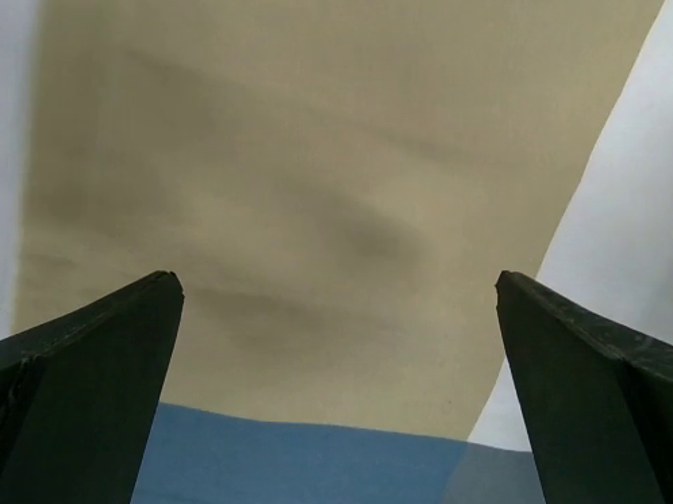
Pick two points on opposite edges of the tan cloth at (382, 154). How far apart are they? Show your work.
Actual span: about 17.1 cm
Edges: (34, 120), (580, 174)
Span in pixels = sqrt((580 - 34)^2 + (174 - 120)^2) = 549 px
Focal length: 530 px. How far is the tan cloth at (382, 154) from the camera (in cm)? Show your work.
Depth = focal length * actual span / span in pixels = 530 * 17.1 / 549 = 16.5 cm
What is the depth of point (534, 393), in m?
0.12
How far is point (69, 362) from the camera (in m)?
0.09
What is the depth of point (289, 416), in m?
0.21
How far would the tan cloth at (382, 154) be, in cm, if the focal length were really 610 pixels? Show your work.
Depth = focal length * actual span / span in pixels = 610 * 17.1 / 549 = 19.0 cm
